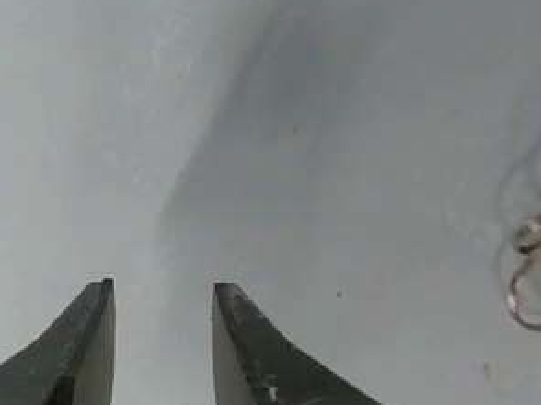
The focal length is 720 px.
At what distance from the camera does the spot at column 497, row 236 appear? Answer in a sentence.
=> The spot at column 497, row 236 sits about 174 millimeters away.
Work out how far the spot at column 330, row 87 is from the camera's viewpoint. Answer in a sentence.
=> I'd say 167 millimeters.
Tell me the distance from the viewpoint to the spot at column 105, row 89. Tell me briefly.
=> Looks like 172 millimeters.
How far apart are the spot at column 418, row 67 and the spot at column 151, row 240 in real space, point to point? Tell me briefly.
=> About 76 millimeters.
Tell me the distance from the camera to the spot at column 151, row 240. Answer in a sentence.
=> Its depth is about 183 millimeters.
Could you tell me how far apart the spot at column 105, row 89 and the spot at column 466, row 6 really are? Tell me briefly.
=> About 83 millimeters, straight-line.
